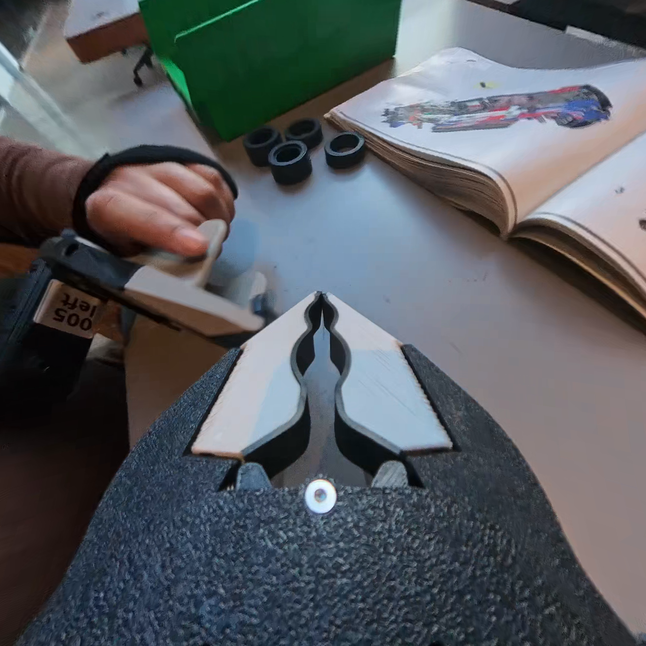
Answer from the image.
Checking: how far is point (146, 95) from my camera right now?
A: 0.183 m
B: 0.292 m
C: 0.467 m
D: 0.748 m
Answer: C
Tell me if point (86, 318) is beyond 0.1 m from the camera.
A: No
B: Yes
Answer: B
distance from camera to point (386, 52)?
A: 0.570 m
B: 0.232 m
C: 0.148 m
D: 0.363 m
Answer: D
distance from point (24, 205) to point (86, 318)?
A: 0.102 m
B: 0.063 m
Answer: A
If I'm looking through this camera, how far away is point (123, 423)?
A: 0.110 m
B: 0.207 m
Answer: B
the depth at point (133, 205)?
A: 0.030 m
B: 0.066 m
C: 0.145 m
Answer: C
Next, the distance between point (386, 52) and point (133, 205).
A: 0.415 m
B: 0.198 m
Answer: A
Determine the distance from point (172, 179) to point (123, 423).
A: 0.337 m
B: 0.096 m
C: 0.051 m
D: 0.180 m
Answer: D
